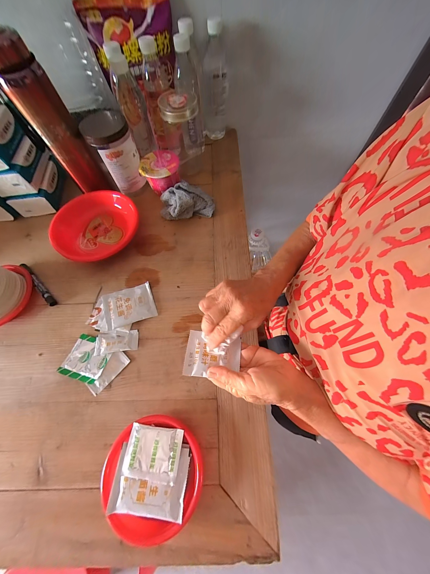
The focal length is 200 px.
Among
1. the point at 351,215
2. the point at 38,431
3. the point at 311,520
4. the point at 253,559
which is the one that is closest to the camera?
the point at 351,215

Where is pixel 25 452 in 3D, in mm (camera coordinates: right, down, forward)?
(-304, 266, 319)

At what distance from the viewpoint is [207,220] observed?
1.624 ft

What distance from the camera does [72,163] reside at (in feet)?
1.444

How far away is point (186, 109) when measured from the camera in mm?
427

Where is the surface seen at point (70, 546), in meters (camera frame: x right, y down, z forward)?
(-0.203, 0.363, 0.279)

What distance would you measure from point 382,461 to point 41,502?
0.470 meters

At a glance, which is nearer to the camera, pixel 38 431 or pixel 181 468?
pixel 181 468

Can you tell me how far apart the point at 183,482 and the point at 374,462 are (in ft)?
0.824

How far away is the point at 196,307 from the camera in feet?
1.343

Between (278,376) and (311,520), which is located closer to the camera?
(278,376)

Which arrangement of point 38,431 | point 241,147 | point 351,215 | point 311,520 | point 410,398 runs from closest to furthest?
1. point 410,398
2. point 351,215
3. point 38,431
4. point 241,147
5. point 311,520

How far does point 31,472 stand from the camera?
0.310 metres

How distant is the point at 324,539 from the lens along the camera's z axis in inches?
33.01

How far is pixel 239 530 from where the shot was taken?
0.281 metres

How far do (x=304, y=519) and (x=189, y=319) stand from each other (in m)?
1.141

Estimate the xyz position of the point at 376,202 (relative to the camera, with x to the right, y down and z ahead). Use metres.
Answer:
(0.175, -0.092, 0.215)

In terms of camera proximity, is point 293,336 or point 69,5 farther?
point 69,5

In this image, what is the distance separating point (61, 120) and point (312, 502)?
156.7 centimetres

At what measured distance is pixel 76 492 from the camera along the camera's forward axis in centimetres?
30.1

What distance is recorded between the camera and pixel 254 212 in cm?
102.2

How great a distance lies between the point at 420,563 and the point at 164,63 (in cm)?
198.7

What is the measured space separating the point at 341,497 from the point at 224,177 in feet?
4.693
